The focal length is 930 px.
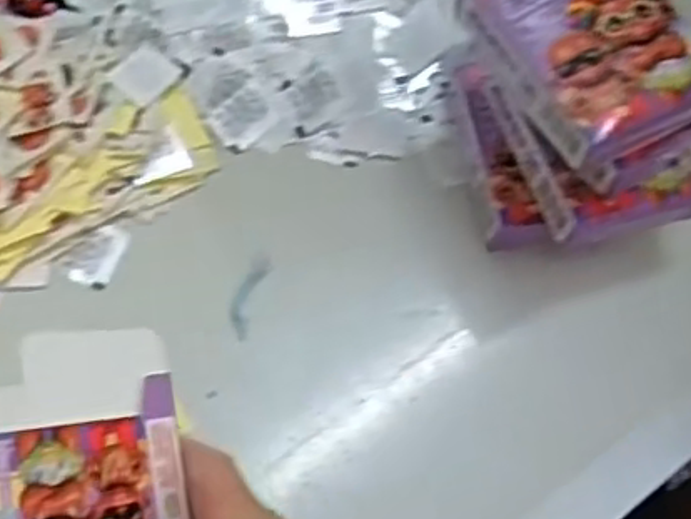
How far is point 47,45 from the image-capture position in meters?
0.44

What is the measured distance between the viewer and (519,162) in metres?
0.43

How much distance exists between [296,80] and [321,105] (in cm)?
1.7

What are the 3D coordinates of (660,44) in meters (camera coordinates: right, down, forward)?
(0.119, -0.081, 0.388)

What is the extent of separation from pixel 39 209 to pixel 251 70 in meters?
0.12

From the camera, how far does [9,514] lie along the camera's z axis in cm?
26.0

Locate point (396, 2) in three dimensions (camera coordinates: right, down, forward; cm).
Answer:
(2.3, -12.2, 47.5)

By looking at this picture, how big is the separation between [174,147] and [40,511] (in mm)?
213

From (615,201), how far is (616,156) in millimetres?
24

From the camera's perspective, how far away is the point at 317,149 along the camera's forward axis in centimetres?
46.2

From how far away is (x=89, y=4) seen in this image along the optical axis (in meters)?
0.46

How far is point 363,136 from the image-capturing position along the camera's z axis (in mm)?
463

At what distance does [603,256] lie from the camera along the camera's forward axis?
45.2 cm

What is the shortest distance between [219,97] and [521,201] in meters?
0.15

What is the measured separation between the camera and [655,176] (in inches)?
16.39

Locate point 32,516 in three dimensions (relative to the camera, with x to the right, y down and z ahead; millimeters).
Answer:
(-94, 77, 267)

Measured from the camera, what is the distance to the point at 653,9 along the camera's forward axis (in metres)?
0.40

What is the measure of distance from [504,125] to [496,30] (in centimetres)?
5.8
